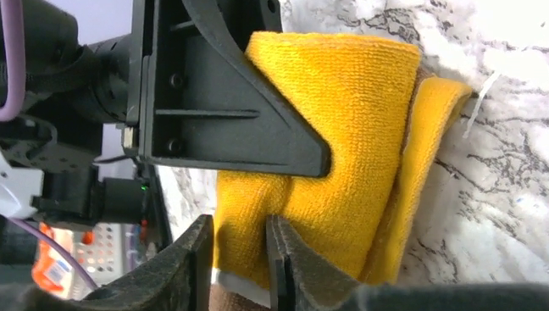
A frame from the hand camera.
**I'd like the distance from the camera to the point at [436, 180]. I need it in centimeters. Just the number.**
14.8

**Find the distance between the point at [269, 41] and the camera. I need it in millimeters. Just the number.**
147

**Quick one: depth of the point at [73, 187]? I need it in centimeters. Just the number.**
41.9

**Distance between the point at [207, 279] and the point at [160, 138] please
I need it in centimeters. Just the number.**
6.7

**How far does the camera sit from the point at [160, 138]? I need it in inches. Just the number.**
6.5

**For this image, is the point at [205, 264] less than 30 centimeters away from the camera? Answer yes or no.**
yes

